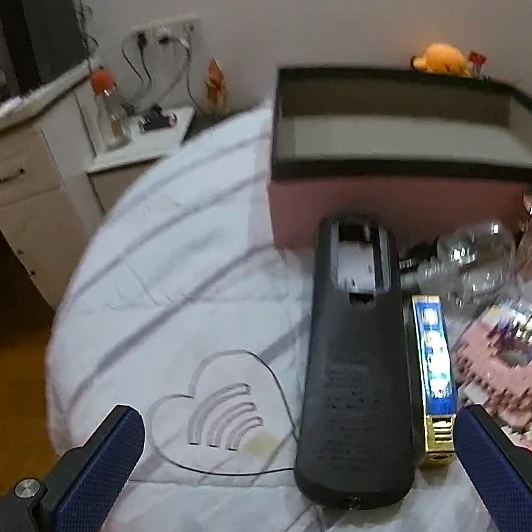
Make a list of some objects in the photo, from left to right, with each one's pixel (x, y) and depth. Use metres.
1. white desk: [110, 173], 0.960 m
2. clear plastic bottle: [112, 117], 0.927 m
3. black remote control: [356, 448], 0.125 m
4. orange plush toy: [438, 58], 0.970 m
5. clear plastic bottle: [472, 269], 0.187 m

